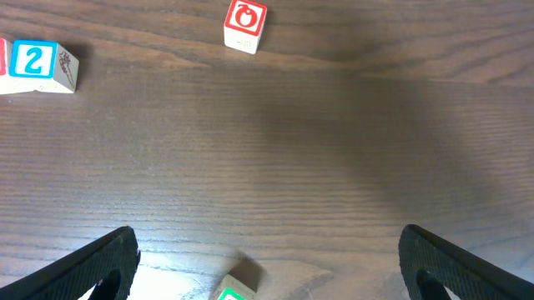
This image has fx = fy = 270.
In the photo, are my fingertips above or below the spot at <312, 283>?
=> above
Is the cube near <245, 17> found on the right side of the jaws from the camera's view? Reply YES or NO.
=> NO
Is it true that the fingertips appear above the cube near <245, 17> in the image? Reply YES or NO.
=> NO
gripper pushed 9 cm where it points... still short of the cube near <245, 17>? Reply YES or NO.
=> YES
